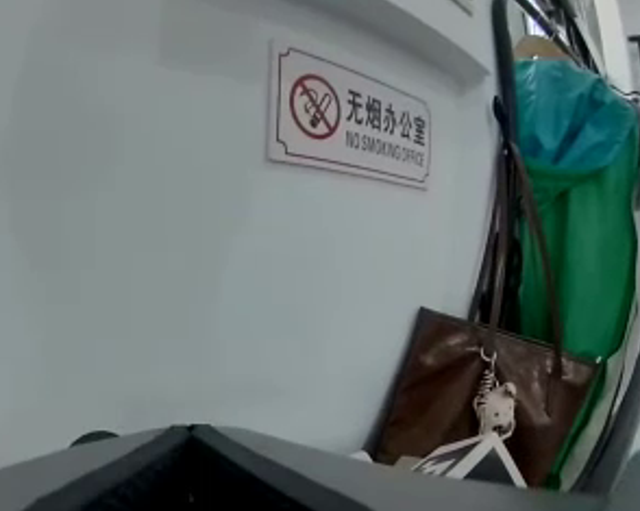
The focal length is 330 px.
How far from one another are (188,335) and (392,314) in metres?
0.279

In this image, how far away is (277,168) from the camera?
302mm

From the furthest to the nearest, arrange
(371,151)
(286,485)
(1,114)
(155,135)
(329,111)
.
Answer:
(371,151) > (329,111) > (155,135) > (1,114) > (286,485)

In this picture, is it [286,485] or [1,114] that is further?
[1,114]

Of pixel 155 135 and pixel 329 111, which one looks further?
pixel 329 111

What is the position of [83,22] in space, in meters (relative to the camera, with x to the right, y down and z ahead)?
(-0.156, -0.181, 0.171)

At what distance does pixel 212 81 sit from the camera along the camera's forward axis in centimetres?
24.8

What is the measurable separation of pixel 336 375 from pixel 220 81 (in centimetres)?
34.2

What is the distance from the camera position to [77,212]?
189 millimetres

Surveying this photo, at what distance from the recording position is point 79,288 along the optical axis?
19.6 cm

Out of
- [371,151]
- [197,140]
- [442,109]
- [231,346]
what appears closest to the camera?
[197,140]

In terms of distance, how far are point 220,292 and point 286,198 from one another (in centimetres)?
10.7

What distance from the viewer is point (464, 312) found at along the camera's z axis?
538mm

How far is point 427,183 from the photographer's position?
46.0 cm

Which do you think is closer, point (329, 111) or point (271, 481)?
point (271, 481)

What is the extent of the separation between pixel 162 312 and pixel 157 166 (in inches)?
4.74

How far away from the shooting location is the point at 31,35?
146mm

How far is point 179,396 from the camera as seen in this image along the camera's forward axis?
266mm

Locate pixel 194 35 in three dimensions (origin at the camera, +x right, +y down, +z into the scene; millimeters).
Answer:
(-89, -186, 233)

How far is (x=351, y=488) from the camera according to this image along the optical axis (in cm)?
7.5

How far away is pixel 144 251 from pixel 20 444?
20.4 cm

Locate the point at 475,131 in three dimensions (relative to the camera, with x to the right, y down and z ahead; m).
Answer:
(0.251, -0.188, 0.525)

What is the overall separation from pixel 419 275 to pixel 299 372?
21.9cm
